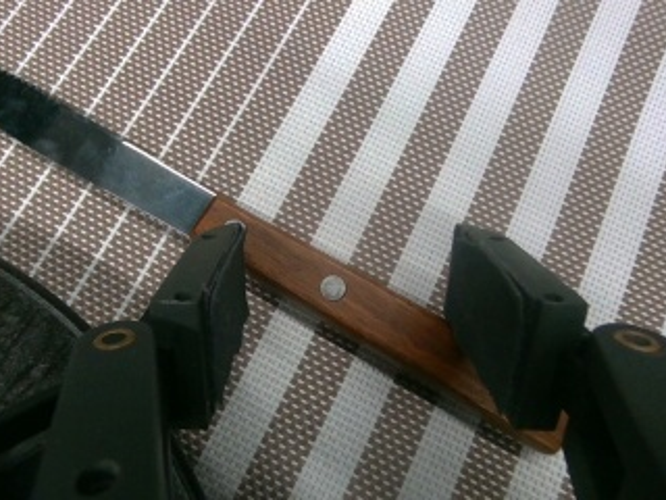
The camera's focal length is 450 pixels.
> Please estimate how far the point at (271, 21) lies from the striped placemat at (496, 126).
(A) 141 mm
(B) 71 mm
B
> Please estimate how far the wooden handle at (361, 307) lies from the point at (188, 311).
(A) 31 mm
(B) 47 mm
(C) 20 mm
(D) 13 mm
B
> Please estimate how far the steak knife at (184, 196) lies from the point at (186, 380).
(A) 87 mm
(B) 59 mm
B
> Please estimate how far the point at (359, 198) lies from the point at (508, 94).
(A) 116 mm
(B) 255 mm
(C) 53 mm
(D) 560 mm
C
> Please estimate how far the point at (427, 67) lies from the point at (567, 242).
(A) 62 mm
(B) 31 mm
A
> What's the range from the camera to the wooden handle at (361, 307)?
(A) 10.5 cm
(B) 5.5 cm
A
